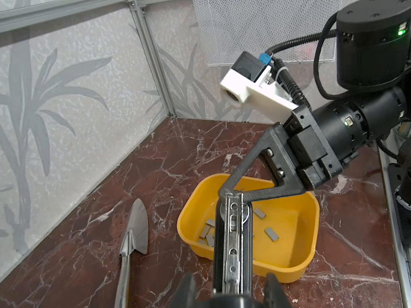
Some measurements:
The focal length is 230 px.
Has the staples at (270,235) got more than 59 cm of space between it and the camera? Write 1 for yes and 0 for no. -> 0
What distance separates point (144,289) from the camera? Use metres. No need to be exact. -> 0.42 m or so.
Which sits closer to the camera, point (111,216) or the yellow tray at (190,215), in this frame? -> The yellow tray at (190,215) is nearer the lens.
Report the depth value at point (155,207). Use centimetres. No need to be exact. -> 56 cm.
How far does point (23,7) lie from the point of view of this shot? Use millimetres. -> Depth: 507 mm.
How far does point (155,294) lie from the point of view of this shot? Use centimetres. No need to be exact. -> Its depth is about 40 cm.
